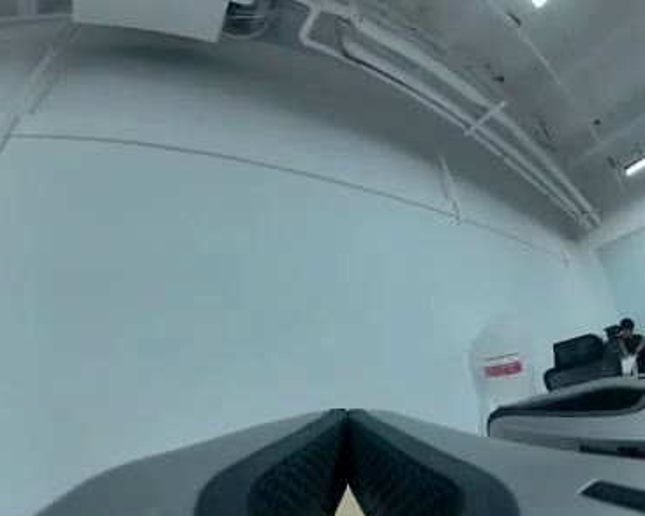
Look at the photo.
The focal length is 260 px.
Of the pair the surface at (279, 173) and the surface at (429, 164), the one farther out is the surface at (429, 164).
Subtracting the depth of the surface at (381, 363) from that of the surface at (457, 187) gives 0.93m.
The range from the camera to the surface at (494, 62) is 2.04m.
